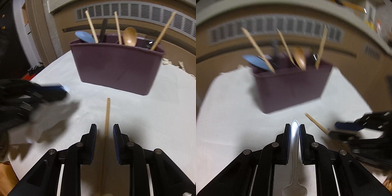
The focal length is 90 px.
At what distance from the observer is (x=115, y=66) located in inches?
6.33

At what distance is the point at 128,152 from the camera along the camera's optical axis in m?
0.068

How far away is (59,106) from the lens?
0.197 metres

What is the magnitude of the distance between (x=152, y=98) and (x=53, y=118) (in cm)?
22.1

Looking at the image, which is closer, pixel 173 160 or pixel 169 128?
pixel 173 160

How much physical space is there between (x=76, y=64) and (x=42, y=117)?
0.144 meters

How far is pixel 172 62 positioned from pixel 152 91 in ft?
0.624

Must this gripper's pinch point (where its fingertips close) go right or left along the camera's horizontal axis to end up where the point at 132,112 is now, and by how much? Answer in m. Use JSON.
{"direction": "right", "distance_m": 0.053}

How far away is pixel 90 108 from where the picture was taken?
18.3 centimetres

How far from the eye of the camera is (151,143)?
4.84 inches

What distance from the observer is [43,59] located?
1.825 ft

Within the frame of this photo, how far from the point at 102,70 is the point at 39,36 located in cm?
53.2

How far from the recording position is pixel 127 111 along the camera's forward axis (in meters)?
0.169

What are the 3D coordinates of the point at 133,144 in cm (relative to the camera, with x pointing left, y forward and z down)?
(-3.2, 7.3, 4.2)

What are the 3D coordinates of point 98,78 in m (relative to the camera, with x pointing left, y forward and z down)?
(-0.001, 0.204, -0.044)

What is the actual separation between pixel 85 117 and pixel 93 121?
0.016 m

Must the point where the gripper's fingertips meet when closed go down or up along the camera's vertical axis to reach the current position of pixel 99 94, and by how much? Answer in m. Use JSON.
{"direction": "up", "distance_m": 0.050}

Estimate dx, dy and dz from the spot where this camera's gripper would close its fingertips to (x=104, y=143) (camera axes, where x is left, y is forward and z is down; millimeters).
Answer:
(1, 11, 31)

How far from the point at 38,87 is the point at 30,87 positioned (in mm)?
18

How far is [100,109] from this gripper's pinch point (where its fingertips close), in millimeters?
57

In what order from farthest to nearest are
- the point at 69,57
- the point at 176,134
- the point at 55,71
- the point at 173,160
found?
the point at 69,57, the point at 55,71, the point at 176,134, the point at 173,160

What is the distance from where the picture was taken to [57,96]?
0.122 metres

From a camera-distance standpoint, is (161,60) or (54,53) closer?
(161,60)

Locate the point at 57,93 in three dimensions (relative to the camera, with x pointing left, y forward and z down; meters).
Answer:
(0.057, 0.123, -0.007)

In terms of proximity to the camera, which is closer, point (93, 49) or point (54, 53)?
point (93, 49)

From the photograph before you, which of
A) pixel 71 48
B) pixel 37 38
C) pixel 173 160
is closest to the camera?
pixel 173 160

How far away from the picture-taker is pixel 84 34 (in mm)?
183
